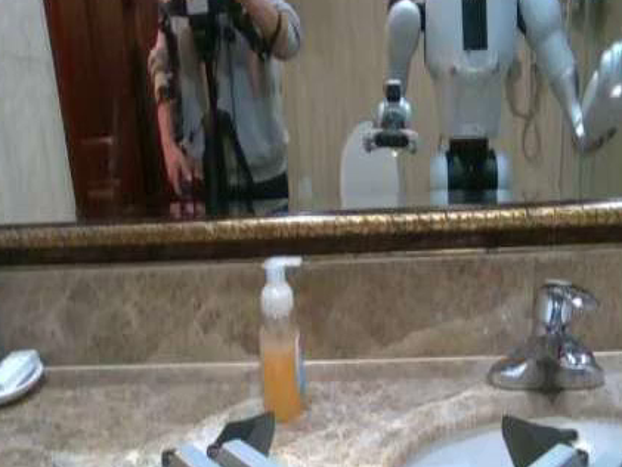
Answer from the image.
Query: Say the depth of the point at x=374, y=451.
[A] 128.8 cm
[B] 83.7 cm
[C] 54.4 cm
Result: C
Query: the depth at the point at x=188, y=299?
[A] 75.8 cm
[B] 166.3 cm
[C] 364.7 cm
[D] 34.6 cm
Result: A
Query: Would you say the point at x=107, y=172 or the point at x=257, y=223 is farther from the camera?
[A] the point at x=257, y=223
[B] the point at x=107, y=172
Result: B
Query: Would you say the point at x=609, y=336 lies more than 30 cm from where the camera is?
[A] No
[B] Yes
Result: B
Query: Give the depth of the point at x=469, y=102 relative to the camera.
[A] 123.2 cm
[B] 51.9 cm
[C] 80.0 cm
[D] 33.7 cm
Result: A
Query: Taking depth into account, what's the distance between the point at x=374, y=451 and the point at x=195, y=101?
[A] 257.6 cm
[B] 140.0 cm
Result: B
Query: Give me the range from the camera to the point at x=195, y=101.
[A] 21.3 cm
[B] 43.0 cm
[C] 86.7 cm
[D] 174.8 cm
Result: D
